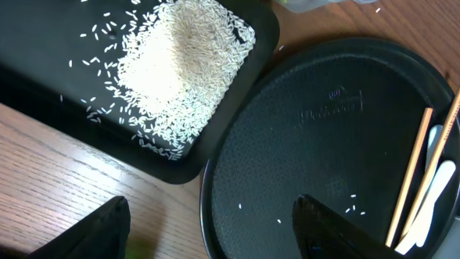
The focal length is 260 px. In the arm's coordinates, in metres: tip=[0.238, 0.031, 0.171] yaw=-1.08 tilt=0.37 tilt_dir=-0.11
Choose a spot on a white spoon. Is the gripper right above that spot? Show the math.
White spoon: at (447, 167)
Spot straight below the gripper: (174, 124)
Error right in the picture ~ 0.361 m
Error up in the picture ~ -0.066 m
Picture right, in the arm's axes = (cos(yaw), sin(yaw)) = (cos(-1.08), sin(-1.08)) = (0.471, -0.882)
Picture up, in the arm's axes = (-sin(yaw), cos(yaw)) = (0.882, 0.471)
Move = error right * picture right + error up * picture up = 0.361 * (0.471, -0.882) + (-0.066) * (0.882, 0.471) = (0.112, -0.349) m
Goal = tip + move = (0.238, 0.031) + (0.112, -0.349) = (0.350, -0.318) m
Distance to move = sqrt(0.112**2 + (-0.349)**2) = 0.367 m
Lined up (within 0.02 m)? 0.367 >= 0.02, so no
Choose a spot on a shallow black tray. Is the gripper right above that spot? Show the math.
Shallow black tray: at (23, 19)
Spot straight below the gripper: (174, 124)
Error right in the picture ~ -0.135 m
Error up in the picture ~ 0.099 m
Picture right, in the arm's axes = (cos(yaw), sin(yaw)) = (cos(-1.08), sin(-1.08)) = (0.471, -0.882)
Picture up, in the arm's axes = (-sin(yaw), cos(yaw)) = (0.882, 0.471)
Move = error right * picture right + error up * picture up = -0.135 * (0.471, -0.882) + 0.099 * (0.882, 0.471) = (0.024, 0.166) m
Goal = tip + move = (0.238, 0.031) + (0.024, 0.166) = (0.262, 0.197) m
Distance to move = sqrt(0.024**2 + 0.166**2) = 0.168 m
Lined up (within 0.02 m)? 0.168 >= 0.02, so no
